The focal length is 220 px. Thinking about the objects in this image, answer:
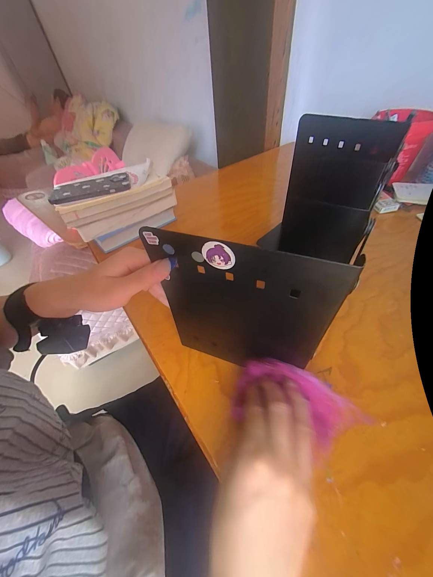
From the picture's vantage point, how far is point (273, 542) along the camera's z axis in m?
0.136

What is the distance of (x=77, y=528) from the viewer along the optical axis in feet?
0.562

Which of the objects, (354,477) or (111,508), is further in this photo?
(111,508)

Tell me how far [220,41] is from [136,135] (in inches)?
34.44

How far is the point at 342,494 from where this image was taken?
0.195 m

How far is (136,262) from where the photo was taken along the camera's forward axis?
0.195 m

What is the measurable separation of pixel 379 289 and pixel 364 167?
182 mm

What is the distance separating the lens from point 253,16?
2.149 ft

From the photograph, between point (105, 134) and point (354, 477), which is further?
point (105, 134)

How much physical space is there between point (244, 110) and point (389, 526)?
1.297 meters

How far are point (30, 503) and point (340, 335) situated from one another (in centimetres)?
33.5

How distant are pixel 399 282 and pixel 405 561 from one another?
31.7 centimetres

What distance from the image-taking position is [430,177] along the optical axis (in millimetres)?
497

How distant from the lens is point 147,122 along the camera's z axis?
4.482 feet

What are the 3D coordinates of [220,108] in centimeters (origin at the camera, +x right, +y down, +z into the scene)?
(1.7, -84.4, 103.3)

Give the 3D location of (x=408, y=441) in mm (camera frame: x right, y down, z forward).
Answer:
(188, 150, 216)

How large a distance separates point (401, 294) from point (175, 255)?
0.349m

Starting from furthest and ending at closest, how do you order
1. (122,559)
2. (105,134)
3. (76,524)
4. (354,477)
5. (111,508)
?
1. (105,134)
2. (111,508)
3. (122,559)
4. (354,477)
5. (76,524)

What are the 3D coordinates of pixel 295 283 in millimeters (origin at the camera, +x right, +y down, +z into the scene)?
(51, -3, 143)

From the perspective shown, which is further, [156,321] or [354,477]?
[156,321]

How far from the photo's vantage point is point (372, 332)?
295mm

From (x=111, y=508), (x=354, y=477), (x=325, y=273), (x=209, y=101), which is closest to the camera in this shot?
(x=325, y=273)

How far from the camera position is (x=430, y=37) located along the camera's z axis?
655 mm
